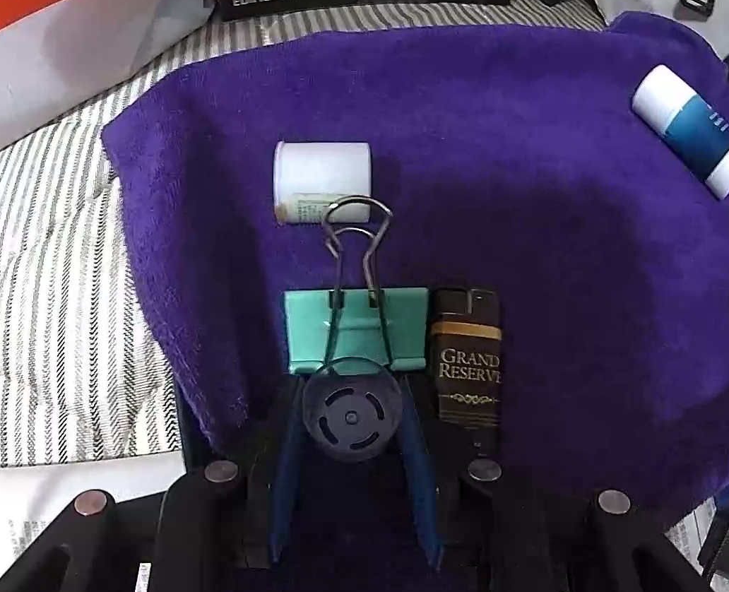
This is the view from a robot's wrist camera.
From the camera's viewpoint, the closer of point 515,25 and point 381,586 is point 381,586.
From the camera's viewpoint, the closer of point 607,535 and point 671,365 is point 607,535.
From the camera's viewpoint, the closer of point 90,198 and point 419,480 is point 419,480.
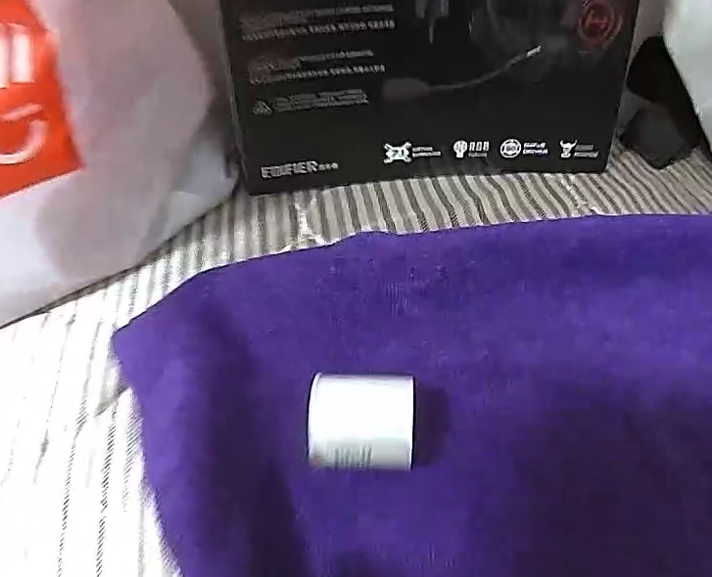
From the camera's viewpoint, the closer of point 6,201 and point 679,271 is point 6,201.
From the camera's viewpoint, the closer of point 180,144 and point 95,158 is point 95,158.
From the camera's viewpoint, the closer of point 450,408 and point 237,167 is point 450,408.
